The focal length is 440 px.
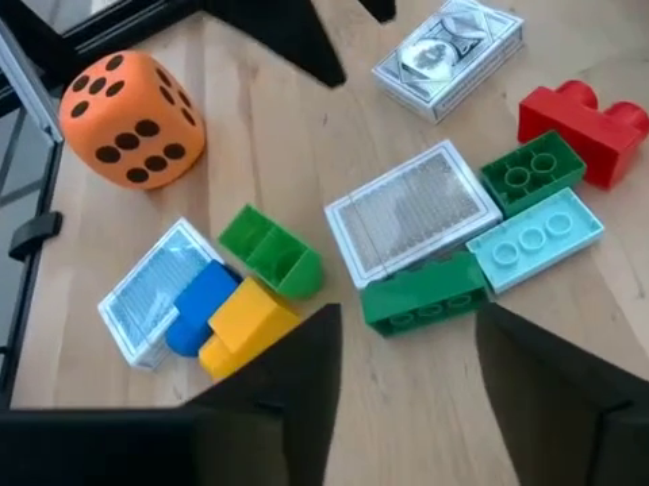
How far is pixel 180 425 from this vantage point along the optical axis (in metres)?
0.036

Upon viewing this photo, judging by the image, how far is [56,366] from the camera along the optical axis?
1.146 ft

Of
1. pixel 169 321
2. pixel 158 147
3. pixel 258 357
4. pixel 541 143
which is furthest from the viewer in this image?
pixel 158 147

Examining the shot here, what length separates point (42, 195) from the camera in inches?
18.38

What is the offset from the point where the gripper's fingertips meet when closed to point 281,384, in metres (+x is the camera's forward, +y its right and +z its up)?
(-0.042, -0.027, -0.002)

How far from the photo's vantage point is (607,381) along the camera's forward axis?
6.1 centimetres

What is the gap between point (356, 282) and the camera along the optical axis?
24.8 centimetres

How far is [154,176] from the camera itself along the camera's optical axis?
377 mm

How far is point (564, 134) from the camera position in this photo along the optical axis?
0.224 metres

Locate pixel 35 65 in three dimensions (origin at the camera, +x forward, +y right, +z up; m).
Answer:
(0.530, -0.328, 0.204)

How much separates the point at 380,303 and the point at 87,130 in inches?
10.10

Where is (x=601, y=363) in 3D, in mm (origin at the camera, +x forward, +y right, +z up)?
(67, 46, -20)

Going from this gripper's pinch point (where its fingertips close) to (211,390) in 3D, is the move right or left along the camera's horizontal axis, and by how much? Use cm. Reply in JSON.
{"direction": "left", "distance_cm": 3.8}

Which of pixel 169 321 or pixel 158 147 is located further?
pixel 158 147

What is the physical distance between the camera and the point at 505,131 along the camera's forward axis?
0.271 m

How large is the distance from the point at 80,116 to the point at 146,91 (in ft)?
0.170

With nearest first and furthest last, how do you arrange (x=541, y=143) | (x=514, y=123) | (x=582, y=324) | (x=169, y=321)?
(x=582, y=324) < (x=541, y=143) < (x=514, y=123) < (x=169, y=321)

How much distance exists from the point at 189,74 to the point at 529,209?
37.2 centimetres

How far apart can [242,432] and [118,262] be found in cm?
36.4

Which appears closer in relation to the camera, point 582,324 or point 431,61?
point 582,324

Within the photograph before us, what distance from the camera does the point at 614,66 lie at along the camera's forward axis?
25.7 cm

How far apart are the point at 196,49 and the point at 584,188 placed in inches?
16.20

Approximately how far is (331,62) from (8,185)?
18.52 inches

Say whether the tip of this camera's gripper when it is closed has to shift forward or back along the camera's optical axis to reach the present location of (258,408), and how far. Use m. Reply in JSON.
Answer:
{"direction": "back", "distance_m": 0.049}

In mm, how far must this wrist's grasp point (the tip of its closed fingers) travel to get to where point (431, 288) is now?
112

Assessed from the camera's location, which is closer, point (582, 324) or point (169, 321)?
point (582, 324)

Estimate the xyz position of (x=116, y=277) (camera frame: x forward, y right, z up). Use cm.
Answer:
(36.6, -16.5, -2.8)
